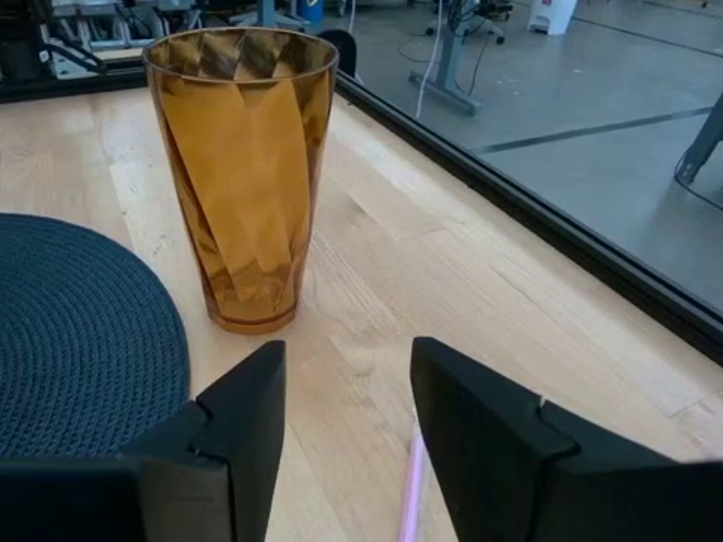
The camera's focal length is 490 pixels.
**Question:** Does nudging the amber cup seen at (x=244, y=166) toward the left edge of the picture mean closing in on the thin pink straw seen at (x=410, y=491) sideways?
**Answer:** no

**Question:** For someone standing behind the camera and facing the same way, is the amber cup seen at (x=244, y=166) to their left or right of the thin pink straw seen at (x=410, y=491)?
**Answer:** left

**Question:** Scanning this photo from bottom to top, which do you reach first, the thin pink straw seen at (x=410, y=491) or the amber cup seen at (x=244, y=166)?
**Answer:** the thin pink straw

